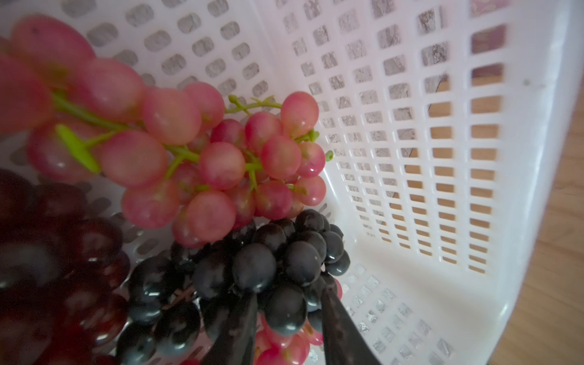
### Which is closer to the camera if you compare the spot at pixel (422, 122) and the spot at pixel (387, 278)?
spot at pixel (422, 122)

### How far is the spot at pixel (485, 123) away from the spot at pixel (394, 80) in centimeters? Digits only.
3.7

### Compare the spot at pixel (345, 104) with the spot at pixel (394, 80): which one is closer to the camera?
spot at pixel (394, 80)

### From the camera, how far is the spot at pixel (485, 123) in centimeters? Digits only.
7.8

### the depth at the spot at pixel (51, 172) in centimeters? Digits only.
6.1

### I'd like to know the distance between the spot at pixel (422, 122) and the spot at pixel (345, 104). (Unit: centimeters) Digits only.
3.9

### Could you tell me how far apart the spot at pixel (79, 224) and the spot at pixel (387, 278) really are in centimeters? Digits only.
19.6

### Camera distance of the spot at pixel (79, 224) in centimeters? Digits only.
7.5

